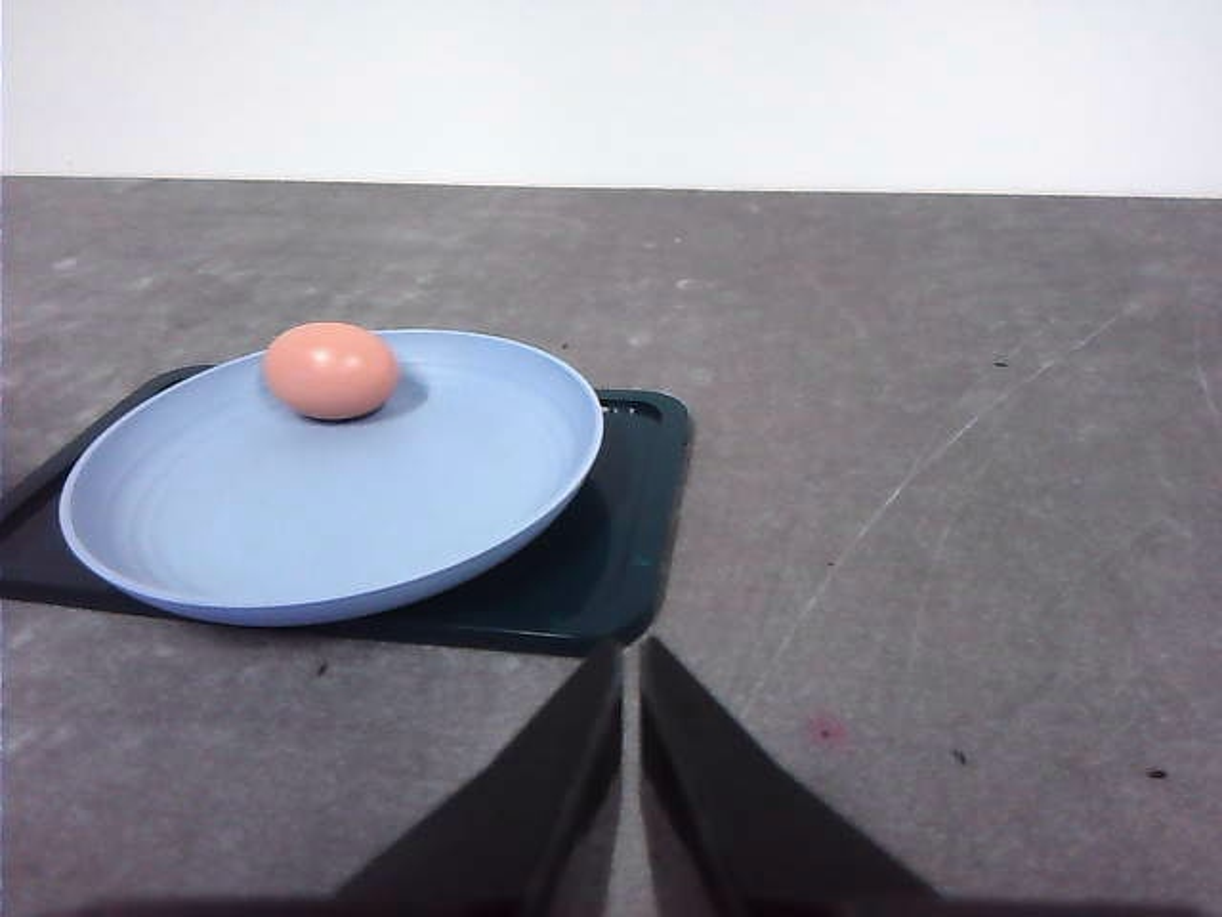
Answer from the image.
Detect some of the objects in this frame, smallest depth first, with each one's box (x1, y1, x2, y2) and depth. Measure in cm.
- black tray: [0, 367, 689, 655], 30.7 cm
- light blue plate: [59, 331, 601, 627], 34.1 cm
- orange egg: [263, 323, 399, 420], 36.7 cm

